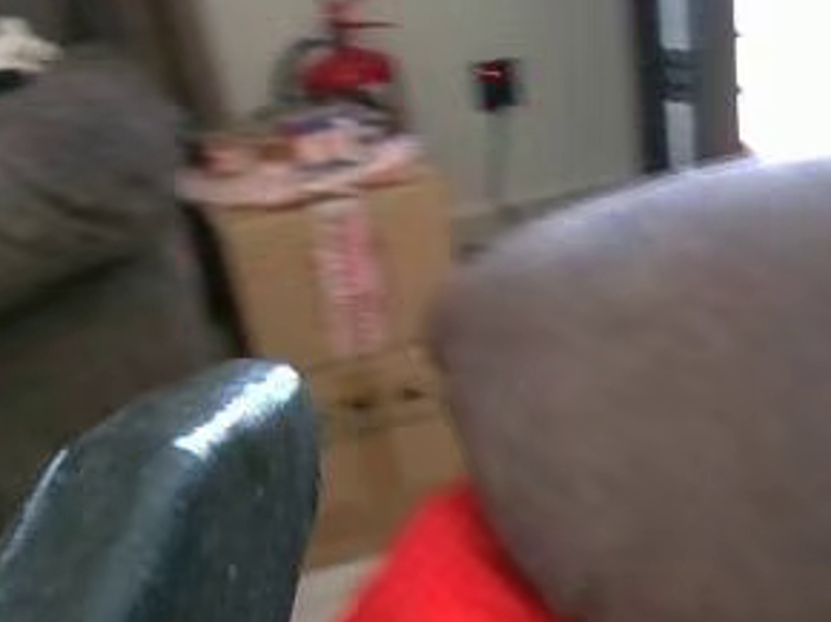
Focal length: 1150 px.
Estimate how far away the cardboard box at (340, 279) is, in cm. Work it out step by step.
Real size ~ 16.1 cm
Edge pixels: (327, 199), (354, 354)
Apparent size = sqrt((354 - 327)**2 + (354 - 199)**2) = 157 px
Depth = focal length * real size / apparent size = 1150 * 16.1 / 157 = 117.9 cm
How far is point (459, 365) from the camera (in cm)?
50.7
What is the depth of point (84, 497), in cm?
7.0
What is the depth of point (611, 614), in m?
0.419
